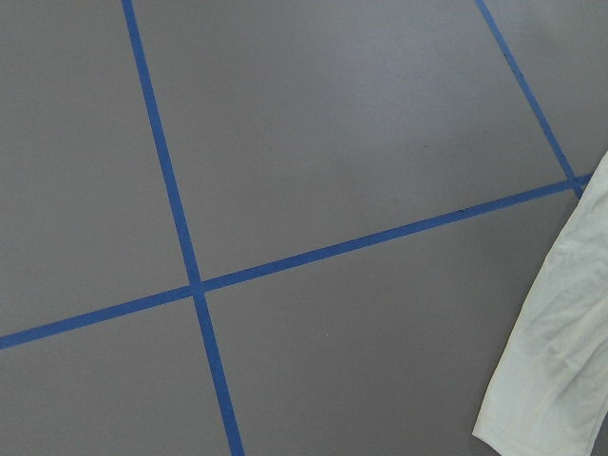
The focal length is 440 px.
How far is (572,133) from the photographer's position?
1.591 ft

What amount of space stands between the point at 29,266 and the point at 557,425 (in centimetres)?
47.3

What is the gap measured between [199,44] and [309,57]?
0.380 ft

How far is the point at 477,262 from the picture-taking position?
42.4 cm

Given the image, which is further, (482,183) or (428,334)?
(482,183)

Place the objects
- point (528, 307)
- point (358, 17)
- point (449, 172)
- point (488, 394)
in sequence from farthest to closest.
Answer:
point (358, 17), point (449, 172), point (528, 307), point (488, 394)

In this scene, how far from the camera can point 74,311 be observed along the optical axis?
0.36 meters

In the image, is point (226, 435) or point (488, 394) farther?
point (488, 394)

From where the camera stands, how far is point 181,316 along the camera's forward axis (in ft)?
1.23

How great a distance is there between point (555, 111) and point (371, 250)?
0.28m

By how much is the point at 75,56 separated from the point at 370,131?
0.30m

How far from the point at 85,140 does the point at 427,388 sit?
0.38 m

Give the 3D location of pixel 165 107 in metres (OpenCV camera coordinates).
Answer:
(-0.136, -0.120, 0.433)

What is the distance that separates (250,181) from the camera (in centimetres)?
42.0

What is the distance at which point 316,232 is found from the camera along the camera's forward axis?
0.41 metres

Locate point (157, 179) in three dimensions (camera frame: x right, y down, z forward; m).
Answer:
(-0.136, -0.048, 0.409)

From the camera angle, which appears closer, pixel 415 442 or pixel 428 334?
pixel 415 442

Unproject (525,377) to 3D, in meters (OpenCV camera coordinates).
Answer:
(0.196, 0.130, 0.391)

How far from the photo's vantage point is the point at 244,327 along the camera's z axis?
1.242 feet

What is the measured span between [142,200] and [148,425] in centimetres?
18.9

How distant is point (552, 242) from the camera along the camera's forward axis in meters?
0.44

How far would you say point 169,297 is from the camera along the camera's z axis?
1.241ft

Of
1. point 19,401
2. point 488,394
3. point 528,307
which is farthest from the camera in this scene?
point 528,307
